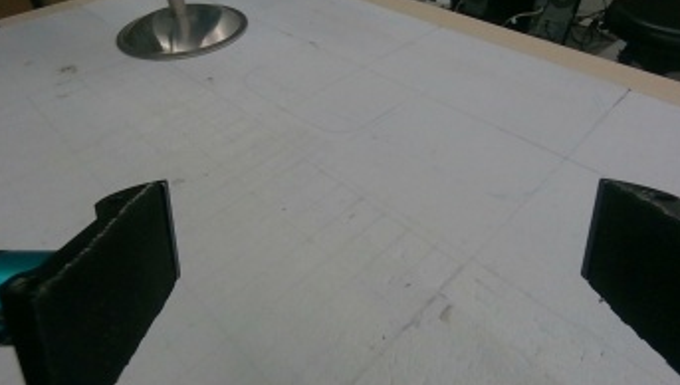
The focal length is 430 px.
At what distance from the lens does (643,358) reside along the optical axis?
197 millimetres

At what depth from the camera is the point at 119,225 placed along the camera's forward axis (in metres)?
0.07

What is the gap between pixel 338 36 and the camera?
1.517 feet

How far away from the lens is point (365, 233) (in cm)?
25.8

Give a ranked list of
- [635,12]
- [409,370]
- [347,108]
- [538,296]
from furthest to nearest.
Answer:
[635,12] > [347,108] > [538,296] > [409,370]

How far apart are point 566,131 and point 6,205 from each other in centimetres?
40.1

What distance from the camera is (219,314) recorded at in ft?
0.73

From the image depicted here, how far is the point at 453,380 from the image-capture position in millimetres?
194

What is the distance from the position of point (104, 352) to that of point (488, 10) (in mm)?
1710

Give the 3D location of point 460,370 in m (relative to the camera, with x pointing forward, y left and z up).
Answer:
(0.197, -0.055, -0.080)

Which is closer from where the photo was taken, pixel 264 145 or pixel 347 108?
pixel 264 145

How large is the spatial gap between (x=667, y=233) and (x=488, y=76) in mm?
346

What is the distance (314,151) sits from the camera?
31.8 cm

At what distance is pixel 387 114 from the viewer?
351mm

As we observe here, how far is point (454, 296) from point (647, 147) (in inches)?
7.73

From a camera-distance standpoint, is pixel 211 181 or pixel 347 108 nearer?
pixel 211 181

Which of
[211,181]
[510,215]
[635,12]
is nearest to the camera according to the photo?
[510,215]

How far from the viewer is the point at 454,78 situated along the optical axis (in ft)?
1.28

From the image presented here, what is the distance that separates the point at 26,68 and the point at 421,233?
1.431ft

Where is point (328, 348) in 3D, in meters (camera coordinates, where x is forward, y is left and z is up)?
(0.207, 0.006, -0.074)

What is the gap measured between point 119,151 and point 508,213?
28.2 cm

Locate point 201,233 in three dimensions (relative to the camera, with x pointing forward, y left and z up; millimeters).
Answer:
(263, 85, -25)

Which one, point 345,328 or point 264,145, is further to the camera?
point 264,145
